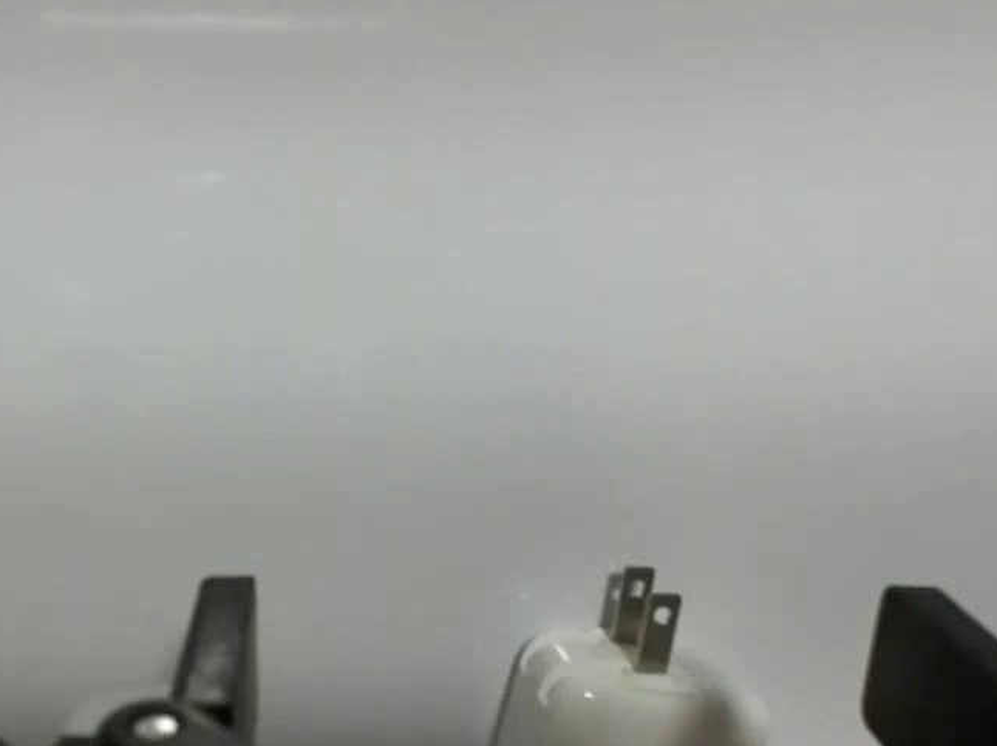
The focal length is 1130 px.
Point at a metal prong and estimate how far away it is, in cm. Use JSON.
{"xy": [660, 620], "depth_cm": 23.7}
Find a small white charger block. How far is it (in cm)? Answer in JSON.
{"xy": [626, 732], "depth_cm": 23.3}
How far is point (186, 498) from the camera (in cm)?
21.8
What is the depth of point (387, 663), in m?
0.24
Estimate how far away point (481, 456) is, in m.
0.23
